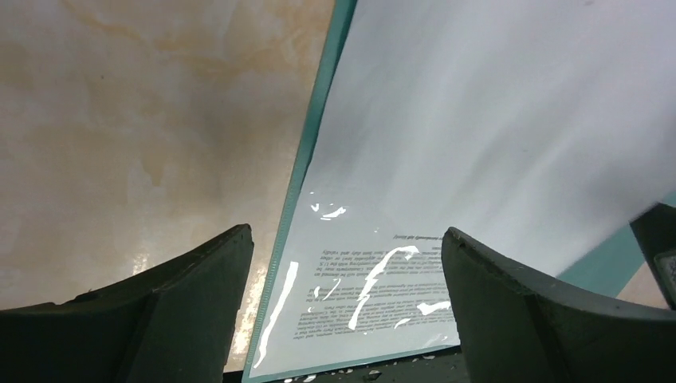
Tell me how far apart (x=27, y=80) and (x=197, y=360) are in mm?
107

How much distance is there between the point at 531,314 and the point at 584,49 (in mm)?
200

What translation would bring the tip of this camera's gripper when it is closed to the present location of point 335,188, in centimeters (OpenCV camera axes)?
(-0.5, -2.1, 3.6)

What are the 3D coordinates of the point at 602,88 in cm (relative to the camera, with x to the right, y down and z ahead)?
(17.5, -6.9, 23.0)

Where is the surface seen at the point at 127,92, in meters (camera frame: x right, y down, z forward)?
(-0.080, -0.036, 0.126)

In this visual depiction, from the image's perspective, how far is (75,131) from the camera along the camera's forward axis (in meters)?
0.125

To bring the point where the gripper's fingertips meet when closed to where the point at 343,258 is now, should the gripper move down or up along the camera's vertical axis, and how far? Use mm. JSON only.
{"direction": "down", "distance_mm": 23}

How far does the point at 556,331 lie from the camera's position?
0.222 feet

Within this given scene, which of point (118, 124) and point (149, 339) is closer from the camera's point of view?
point (149, 339)

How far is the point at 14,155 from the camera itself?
12.2cm

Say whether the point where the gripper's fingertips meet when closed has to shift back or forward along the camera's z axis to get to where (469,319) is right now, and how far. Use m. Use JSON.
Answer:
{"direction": "back", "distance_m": 0.034}

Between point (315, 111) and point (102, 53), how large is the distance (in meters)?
0.082

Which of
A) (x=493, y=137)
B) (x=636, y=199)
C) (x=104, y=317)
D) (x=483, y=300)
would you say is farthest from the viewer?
(x=636, y=199)

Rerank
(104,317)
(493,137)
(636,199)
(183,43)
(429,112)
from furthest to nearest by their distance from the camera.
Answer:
1. (636,199)
2. (493,137)
3. (429,112)
4. (183,43)
5. (104,317)

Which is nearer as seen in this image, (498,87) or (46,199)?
(46,199)

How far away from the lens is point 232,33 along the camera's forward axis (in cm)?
13.0

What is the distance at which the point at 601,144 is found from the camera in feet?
0.866

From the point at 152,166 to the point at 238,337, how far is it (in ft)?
0.404

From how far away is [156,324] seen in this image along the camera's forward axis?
0.076 metres

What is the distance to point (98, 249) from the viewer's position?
0.493ft

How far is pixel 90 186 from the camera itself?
136mm

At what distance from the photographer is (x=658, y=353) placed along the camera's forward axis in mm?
48

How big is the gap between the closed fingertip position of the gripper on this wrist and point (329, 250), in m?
0.060

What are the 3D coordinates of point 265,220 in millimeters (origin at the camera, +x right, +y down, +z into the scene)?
(-40, 15, 178)

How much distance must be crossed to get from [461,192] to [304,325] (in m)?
0.137
